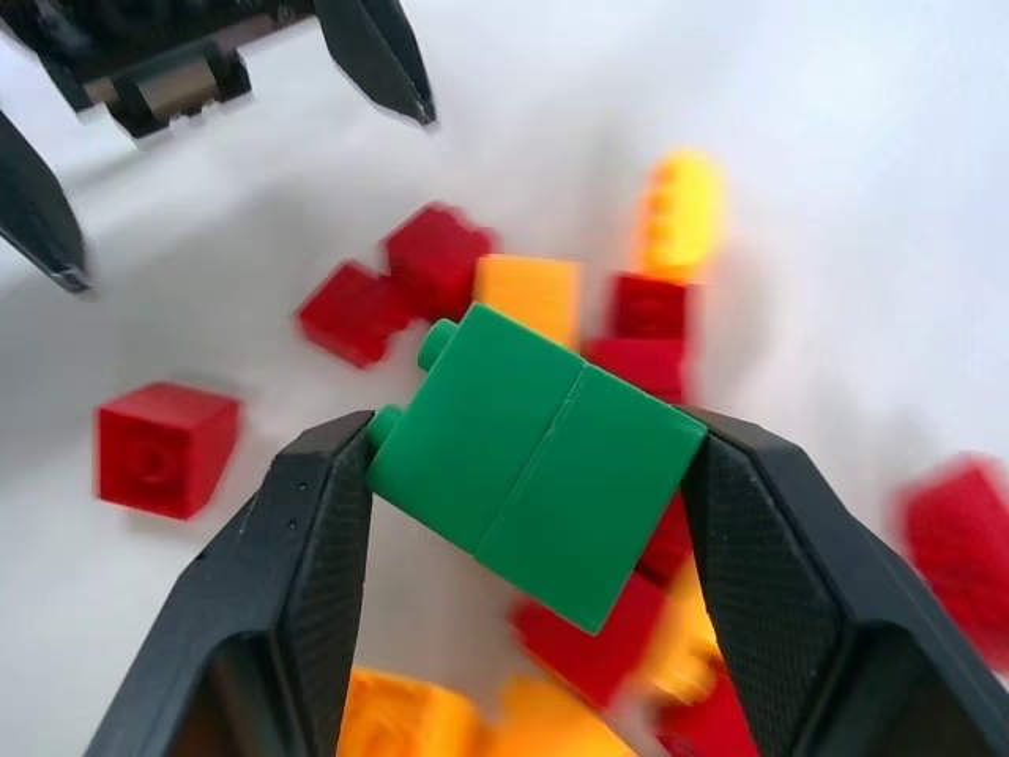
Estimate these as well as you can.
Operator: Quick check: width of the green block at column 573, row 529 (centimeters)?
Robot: 2.0 cm
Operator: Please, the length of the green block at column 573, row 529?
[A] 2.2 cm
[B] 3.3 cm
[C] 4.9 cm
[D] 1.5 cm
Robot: B
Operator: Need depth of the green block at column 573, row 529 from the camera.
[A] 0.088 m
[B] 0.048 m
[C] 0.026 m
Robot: A
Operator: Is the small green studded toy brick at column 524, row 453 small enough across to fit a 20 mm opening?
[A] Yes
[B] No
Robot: B
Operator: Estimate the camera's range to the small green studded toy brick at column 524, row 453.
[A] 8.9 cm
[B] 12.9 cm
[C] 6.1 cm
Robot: A
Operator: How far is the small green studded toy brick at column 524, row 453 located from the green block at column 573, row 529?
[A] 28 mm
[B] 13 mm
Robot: B
